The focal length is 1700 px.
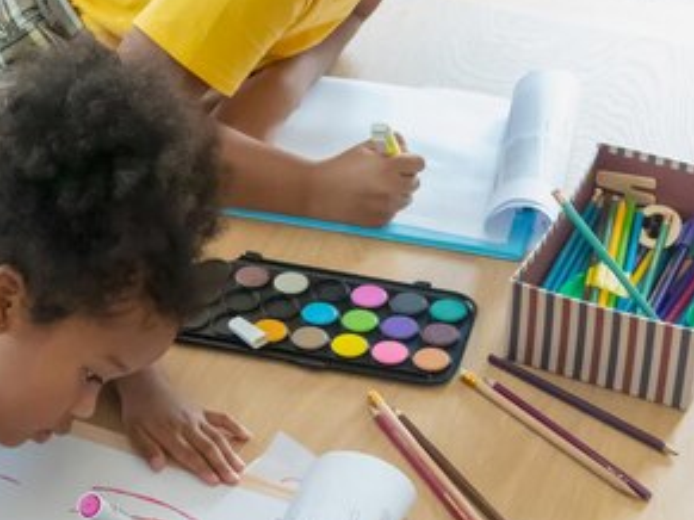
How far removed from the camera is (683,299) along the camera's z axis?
4.04 ft

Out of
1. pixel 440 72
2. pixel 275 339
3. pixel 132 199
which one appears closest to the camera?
pixel 132 199

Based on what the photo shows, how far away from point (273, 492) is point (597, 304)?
10.2 inches

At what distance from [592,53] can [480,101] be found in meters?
0.15

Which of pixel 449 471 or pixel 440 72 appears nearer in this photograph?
pixel 449 471

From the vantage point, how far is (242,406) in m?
1.17

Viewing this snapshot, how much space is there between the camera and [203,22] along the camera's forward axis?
136 cm

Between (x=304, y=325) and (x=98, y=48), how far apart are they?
27cm

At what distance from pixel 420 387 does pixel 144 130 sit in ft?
0.97

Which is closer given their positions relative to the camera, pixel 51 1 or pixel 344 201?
pixel 344 201

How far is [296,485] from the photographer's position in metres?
1.10

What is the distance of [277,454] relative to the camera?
1.13 m

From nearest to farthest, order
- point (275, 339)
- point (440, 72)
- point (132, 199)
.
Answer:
point (132, 199)
point (275, 339)
point (440, 72)

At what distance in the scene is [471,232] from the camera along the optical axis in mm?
1337

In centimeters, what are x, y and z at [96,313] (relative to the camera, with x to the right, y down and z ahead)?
(-15, 3, 102)

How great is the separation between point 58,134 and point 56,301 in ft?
0.33

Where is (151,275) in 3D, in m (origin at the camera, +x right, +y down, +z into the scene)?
(-0.12, 0.01, 1.02)

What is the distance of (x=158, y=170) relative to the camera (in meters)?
1.01

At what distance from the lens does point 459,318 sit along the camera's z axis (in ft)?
4.09

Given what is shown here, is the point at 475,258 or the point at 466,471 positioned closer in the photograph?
the point at 466,471

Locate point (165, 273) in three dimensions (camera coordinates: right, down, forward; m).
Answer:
(-0.11, 0.01, 1.02)

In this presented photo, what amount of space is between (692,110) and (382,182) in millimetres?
337

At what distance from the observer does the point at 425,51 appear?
1.59 metres
